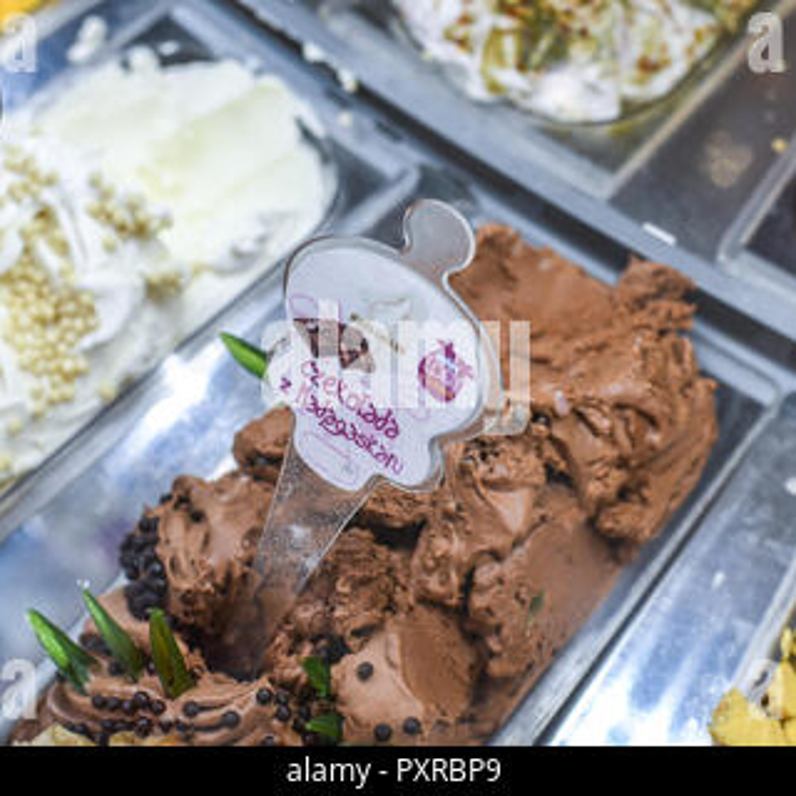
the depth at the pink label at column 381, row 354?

51.5 cm.

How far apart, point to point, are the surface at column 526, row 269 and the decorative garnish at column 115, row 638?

Around 23.5 cm, point to point.

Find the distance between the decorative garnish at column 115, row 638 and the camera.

Approximately 58.1 cm.

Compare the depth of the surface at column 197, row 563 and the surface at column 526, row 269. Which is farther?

It's the surface at column 526, row 269.

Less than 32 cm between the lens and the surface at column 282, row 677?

No

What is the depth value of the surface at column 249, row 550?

It's about 60.2 cm away.

